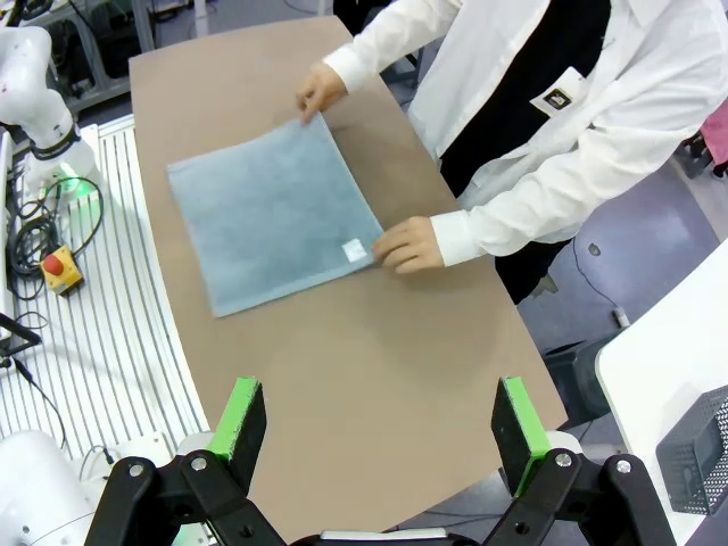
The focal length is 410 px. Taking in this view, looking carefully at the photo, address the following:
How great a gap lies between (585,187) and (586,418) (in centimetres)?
104.4

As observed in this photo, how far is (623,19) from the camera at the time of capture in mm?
395

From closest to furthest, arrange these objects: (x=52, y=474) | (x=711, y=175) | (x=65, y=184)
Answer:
(x=52, y=474) < (x=65, y=184) < (x=711, y=175)

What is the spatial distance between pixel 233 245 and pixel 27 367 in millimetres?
561

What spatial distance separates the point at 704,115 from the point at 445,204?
0.54 metres

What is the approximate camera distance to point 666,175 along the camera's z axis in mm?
2522

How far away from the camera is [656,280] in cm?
208.0

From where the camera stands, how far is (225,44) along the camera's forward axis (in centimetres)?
90.6

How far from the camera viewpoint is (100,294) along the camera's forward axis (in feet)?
2.50

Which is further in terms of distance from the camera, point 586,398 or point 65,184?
point 586,398

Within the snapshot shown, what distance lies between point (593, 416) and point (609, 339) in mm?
304

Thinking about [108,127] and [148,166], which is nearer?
[148,166]

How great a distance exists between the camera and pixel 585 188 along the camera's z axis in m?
0.55

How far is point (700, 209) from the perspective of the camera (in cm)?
250.1

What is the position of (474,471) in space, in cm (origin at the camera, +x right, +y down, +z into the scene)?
(18.7, 32.7, 64.0)

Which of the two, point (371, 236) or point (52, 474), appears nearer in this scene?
point (52, 474)

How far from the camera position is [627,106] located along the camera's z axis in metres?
0.46

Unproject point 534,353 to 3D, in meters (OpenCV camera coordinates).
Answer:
(0.325, 0.139, 0.747)

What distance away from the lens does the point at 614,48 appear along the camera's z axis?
430 millimetres

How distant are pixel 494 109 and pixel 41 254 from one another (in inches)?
39.61

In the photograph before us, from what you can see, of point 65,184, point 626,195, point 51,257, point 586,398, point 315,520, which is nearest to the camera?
point 315,520

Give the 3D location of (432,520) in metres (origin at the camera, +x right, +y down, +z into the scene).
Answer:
(0.257, 0.922, 1.393)

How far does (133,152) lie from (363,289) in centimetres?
70.3
